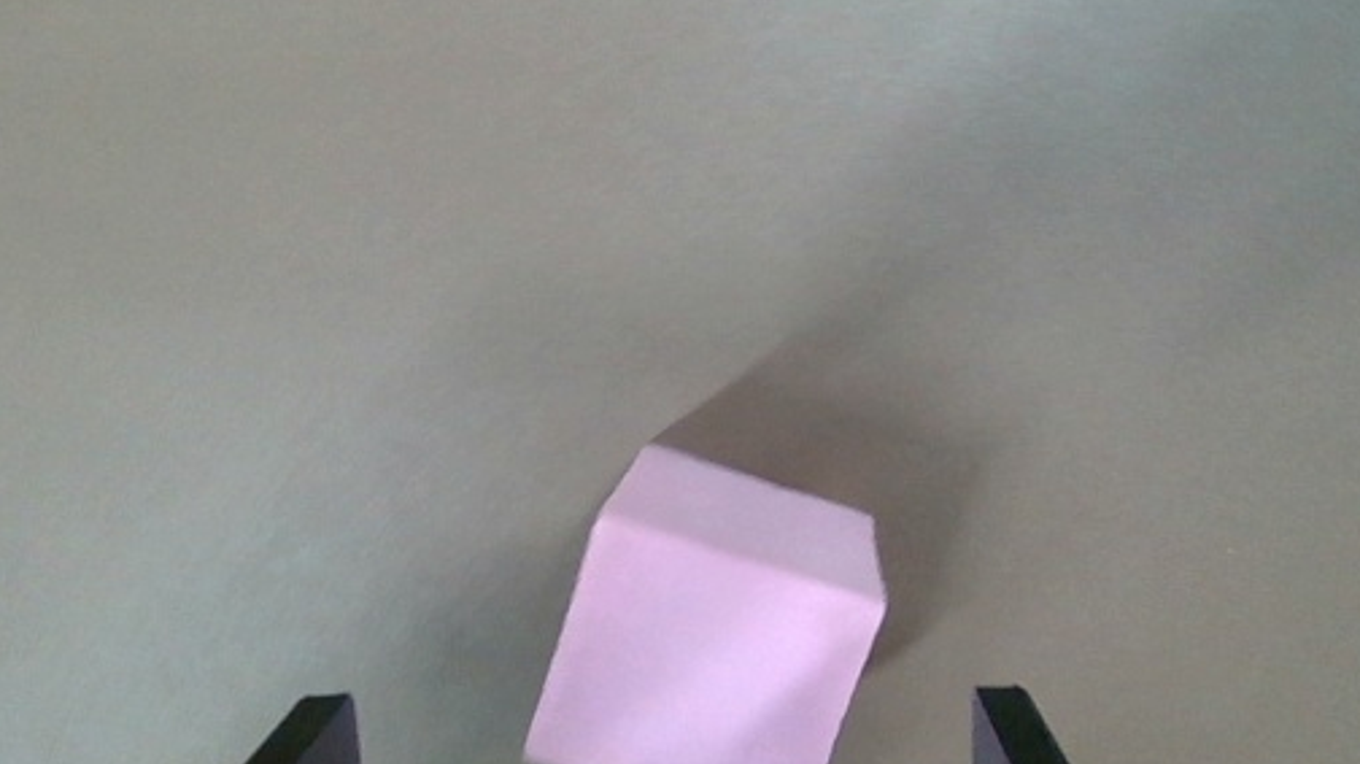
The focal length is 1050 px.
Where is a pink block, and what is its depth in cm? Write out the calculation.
Pixel: (727, 606)
Opposite edges: (572, 597), (851, 690)
Size in the image = √((851 − 572)² + (690 − 597)²) = 294 px
True size ≈ 6.1 cm
Distance = focal length × true size / size in the image = 1050 × 6.1 / 294 = 21.8 cm
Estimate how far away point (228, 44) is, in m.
0.266
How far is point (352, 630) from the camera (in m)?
0.288
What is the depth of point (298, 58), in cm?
26.6
